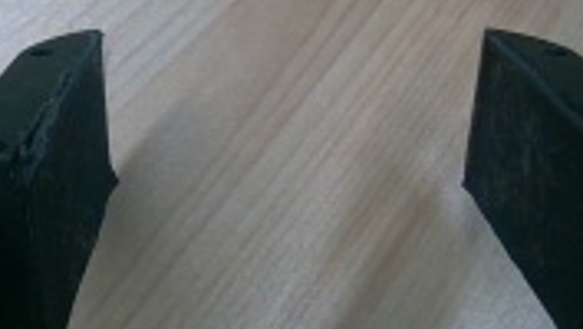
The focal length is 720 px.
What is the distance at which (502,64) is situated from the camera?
0.097 metres

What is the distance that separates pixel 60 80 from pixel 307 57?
4.9 centimetres

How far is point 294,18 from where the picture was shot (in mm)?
123

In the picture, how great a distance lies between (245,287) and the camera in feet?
0.352

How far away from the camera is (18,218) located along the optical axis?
2.75 inches

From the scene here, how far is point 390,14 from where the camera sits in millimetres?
126

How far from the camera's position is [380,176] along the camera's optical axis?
11.6cm

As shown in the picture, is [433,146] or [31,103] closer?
[31,103]

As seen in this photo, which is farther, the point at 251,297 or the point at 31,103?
the point at 251,297

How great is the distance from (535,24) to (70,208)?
0.089 metres

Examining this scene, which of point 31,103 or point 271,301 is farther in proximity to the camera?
point 271,301

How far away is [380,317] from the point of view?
10.9cm

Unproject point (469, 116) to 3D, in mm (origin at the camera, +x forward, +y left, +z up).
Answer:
(122, -30, 8)

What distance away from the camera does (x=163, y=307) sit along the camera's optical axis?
105 mm

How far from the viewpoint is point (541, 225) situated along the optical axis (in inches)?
3.46

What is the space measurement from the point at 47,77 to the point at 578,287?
0.065 meters

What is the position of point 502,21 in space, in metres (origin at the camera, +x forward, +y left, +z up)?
(0.129, -0.038, 0.026)

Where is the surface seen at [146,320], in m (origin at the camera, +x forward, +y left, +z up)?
(0.104, 0.021, -0.022)

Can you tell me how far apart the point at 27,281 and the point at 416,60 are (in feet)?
0.251

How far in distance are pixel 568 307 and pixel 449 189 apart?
0.037 meters
